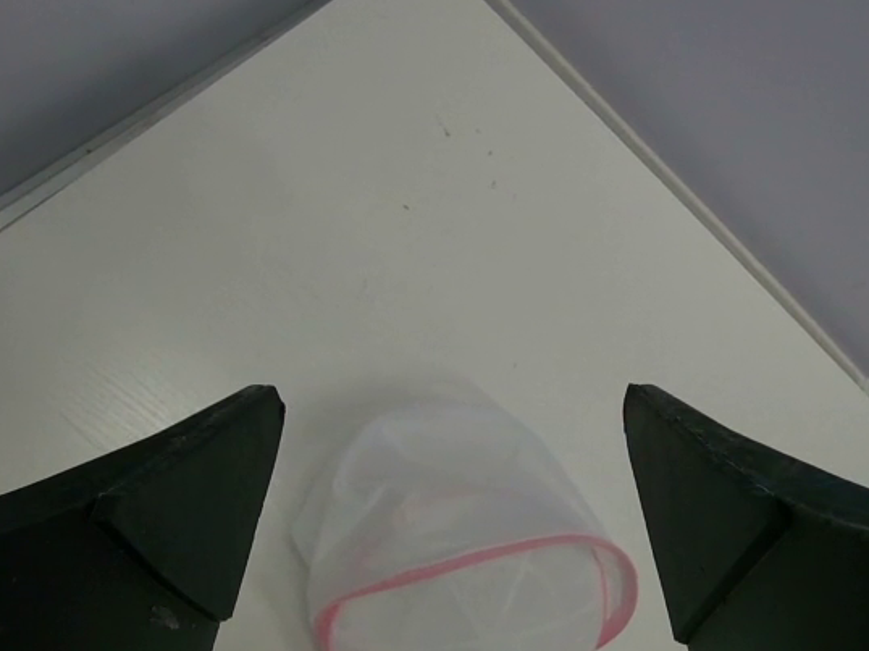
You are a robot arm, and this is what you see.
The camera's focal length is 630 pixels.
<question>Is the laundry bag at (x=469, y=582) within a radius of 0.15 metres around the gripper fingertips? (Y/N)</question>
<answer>N</answer>
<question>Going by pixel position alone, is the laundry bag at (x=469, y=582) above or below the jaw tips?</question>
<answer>below</answer>
